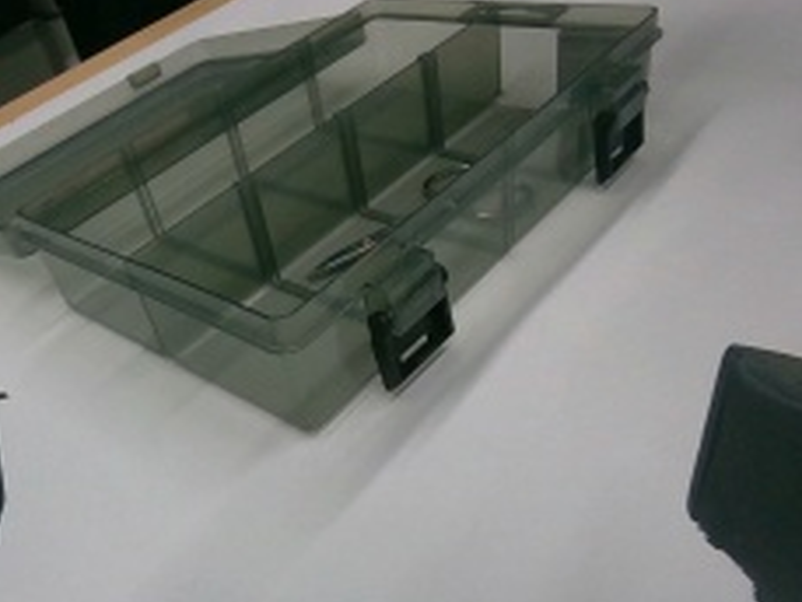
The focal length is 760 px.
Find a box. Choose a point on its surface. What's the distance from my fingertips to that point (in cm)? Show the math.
Where the fingertips would meet: pixel (324, 373), depth ≈ 10.8 cm
Box: pixel (337, 180), depth ≈ 27.0 cm
Forward = object depth − fingertip depth = 27.0 − 10.8 = 16.2 cm
Right of the fingertips ≈ 1.2 cm
Down from the fingertips ≈ -7.6 cm
Straight-line distance = √(forward² + right² + down²) = √(16.2² + 1.2² + (-7.6)²) = 17.9 cm
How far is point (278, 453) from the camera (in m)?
0.206
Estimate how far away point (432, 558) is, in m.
0.172
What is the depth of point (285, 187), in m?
0.252
